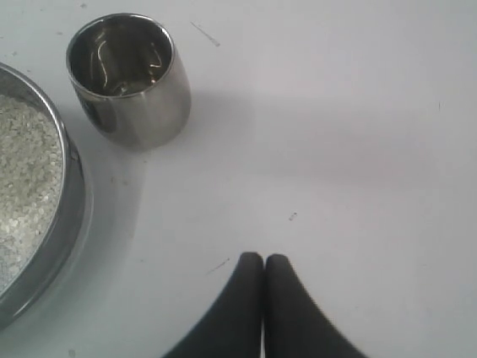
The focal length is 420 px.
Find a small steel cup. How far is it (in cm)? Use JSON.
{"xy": [131, 76], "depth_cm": 34.7}
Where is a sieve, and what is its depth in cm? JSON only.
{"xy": [68, 212], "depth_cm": 29.2}
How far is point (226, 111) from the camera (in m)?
0.366
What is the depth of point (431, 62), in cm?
39.5
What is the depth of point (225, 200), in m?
0.329
